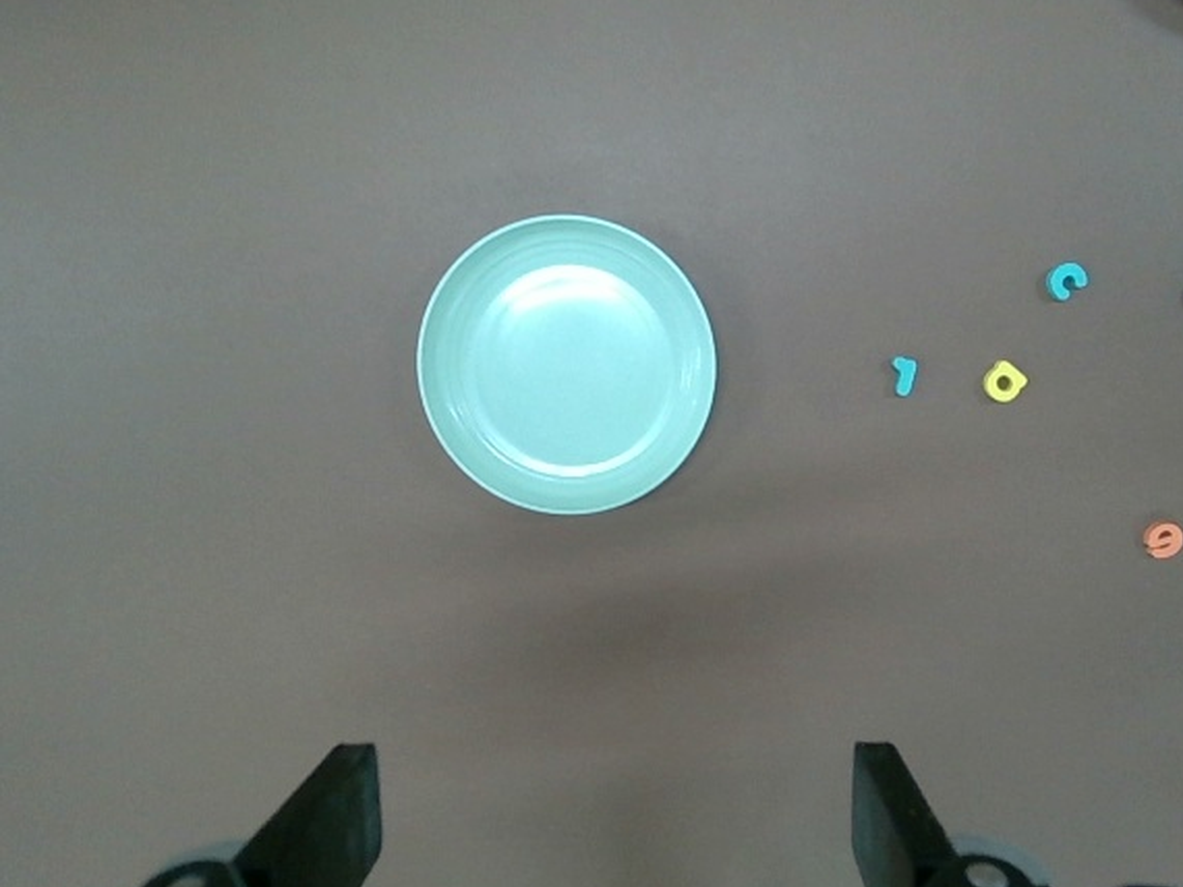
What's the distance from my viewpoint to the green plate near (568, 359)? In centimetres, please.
54.8
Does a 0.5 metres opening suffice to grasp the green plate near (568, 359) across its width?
Yes.
